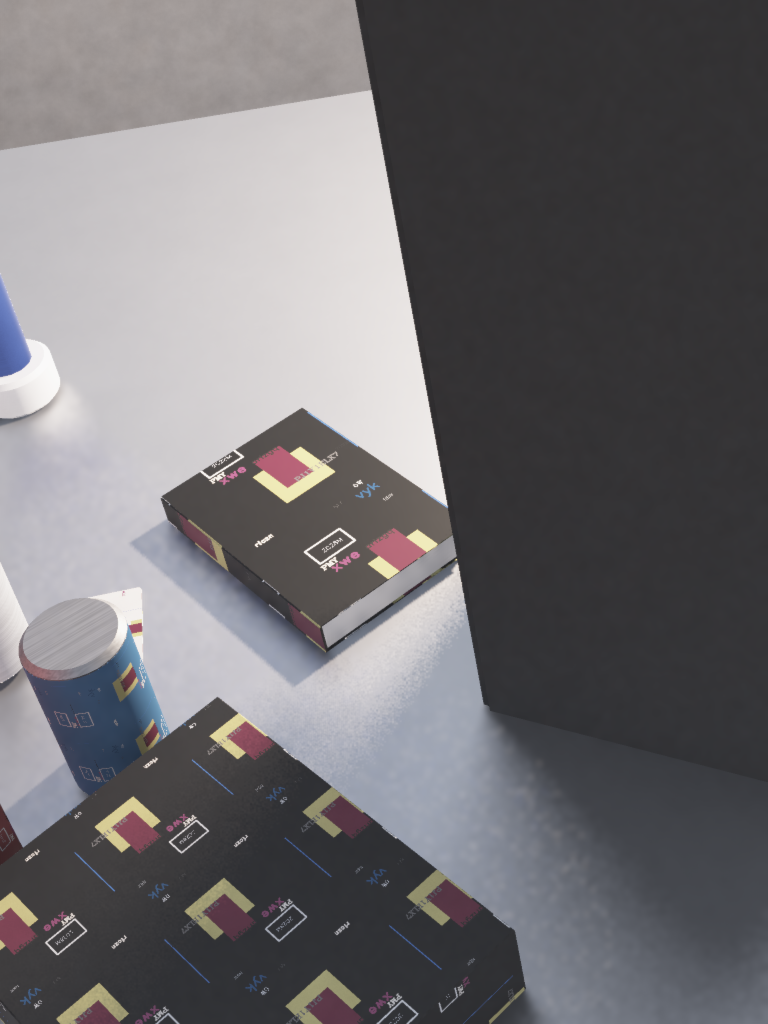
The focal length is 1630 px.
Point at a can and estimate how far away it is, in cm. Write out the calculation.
Location: (92, 688)
Edges: (56, 604), (129, 763)
Span in pixels = √((129 − 56)² + (763 − 604)²) = 175 px
Physical span ≈ 10.8 cm
Distance from the camera = focal length × physical span / span in pixels = 1630 × 10.8 / 175 = 100.6 cm
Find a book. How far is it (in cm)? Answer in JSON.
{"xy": [314, 526], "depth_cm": 114.3}
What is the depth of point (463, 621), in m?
1.09
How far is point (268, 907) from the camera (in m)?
0.88
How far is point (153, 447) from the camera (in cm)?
127.9
